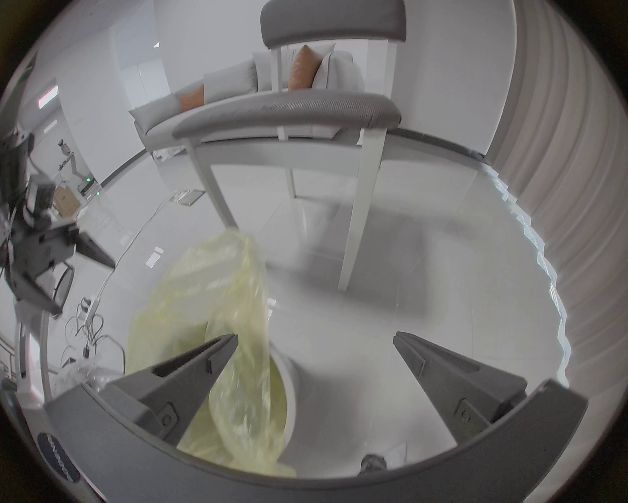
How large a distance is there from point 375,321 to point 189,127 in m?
0.583

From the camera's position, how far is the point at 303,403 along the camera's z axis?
12.44 inches

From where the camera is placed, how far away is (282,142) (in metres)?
0.209

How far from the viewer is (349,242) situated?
0.318m

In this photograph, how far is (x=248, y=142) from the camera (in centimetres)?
22.8

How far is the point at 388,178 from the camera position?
0.852 metres

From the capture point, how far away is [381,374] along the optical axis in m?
0.344

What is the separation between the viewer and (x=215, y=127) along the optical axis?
0.187 meters

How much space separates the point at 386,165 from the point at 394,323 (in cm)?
94.5

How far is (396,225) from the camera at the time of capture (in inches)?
24.87

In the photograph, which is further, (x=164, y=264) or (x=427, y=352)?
(x=164, y=264)

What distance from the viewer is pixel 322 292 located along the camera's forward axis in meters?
0.487

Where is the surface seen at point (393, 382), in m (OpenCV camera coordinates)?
(0.196, 0.318, 0.329)

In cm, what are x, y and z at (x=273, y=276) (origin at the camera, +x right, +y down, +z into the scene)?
(-12.6, 7.5, 52.6)

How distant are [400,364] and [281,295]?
377 mm

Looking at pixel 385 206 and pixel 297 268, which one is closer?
pixel 297 268

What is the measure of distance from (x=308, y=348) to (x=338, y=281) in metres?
0.209

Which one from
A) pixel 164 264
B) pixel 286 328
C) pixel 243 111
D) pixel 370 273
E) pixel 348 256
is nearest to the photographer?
pixel 243 111

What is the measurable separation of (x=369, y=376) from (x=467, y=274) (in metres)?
0.500

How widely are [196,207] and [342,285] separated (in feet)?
2.749

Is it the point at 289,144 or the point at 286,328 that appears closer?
the point at 289,144

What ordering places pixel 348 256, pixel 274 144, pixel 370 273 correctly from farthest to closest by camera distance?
pixel 370 273 → pixel 348 256 → pixel 274 144

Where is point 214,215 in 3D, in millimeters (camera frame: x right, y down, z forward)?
(-474, -175, 729)
